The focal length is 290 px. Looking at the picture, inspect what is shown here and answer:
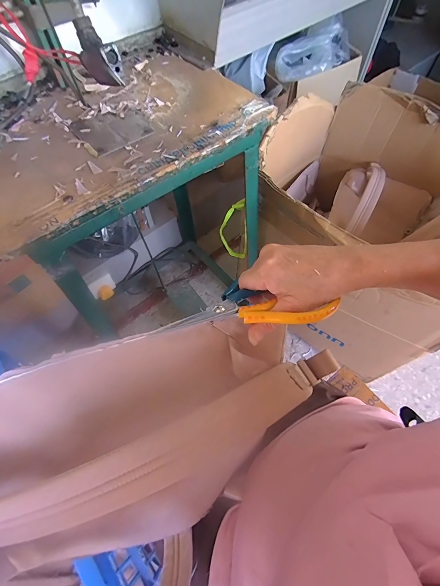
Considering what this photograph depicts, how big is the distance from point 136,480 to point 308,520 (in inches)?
6.59

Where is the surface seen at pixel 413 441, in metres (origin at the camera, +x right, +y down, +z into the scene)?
(0.160, 0.123, 0.239)

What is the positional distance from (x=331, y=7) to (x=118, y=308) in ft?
4.40

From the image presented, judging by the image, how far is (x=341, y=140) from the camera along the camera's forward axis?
1.00m

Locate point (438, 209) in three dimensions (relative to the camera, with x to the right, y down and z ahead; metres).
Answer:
(0.707, -0.271, 0.932)

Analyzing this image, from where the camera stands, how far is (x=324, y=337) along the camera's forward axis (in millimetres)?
930

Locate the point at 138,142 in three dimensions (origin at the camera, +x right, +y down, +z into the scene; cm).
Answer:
(-12.7, -23.3, 44.7)

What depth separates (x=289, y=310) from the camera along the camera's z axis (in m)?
0.26

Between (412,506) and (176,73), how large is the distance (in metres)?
0.70

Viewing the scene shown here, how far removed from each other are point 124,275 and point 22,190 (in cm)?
74.0

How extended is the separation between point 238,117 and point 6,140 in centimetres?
36.9

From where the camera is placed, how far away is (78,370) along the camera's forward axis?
0.22 meters

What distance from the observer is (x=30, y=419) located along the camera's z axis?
21.3cm

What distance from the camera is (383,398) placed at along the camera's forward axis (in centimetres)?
100.3

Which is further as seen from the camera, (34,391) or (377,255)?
(377,255)

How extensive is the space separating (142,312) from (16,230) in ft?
2.70

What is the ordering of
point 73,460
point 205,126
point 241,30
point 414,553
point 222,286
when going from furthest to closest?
point 222,286, point 241,30, point 205,126, point 73,460, point 414,553

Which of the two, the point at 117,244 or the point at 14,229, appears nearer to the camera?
the point at 14,229

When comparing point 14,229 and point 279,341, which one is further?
point 14,229

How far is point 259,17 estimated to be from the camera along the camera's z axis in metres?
0.81

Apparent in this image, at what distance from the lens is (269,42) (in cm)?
92.6

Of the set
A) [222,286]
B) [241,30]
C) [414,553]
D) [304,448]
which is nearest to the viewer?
[414,553]

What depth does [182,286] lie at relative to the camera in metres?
1.08
